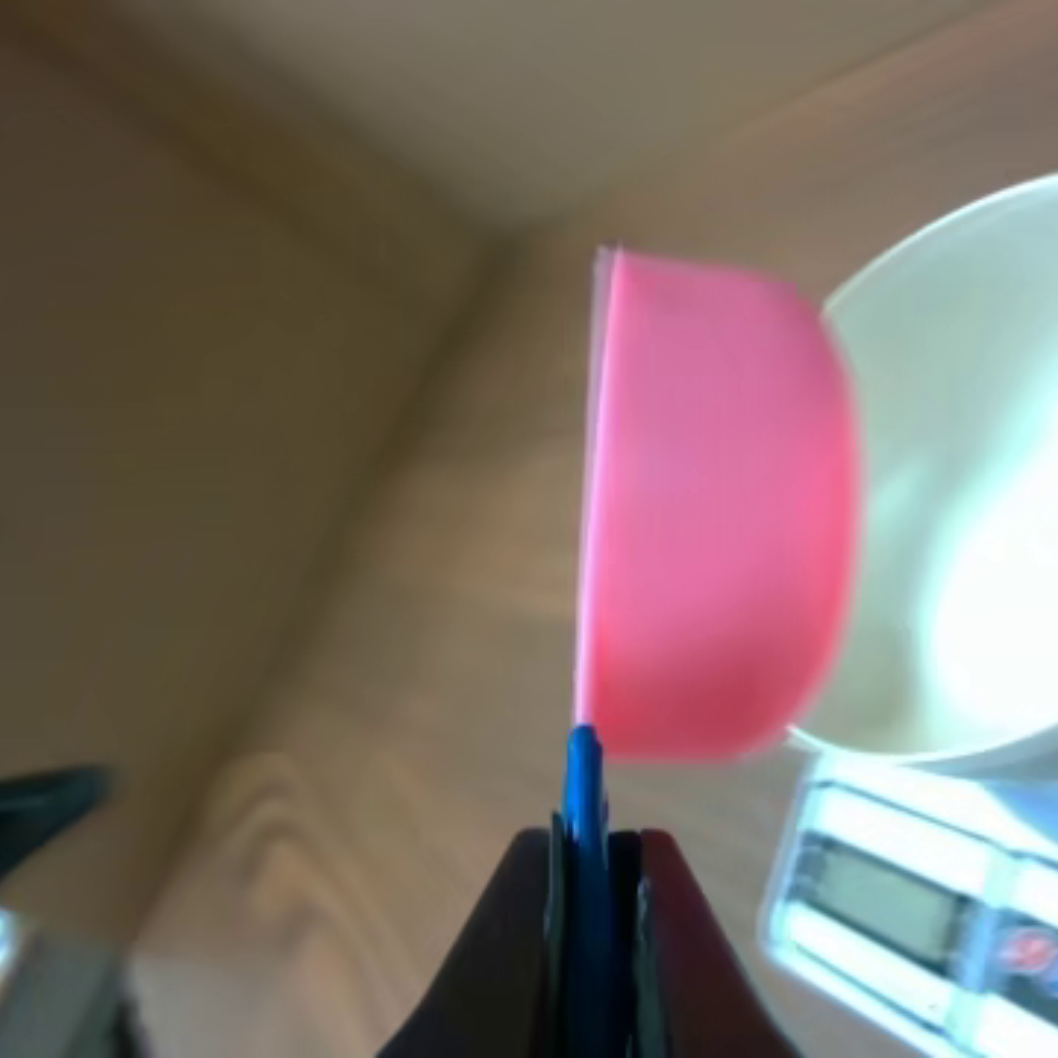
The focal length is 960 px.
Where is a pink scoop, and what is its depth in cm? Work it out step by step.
Location: (721, 489)
Edges: (706, 757), (736, 270)
Size in the image = √((736 - 706)² + (757 - 270)²) = 488 px
True size ≈ 6.0 cm
Depth = focal length × true size / size in the image = 960 × 6.0 / 488 = 11.8 cm
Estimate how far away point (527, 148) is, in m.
0.827
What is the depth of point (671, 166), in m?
0.742
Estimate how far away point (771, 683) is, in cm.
11.2
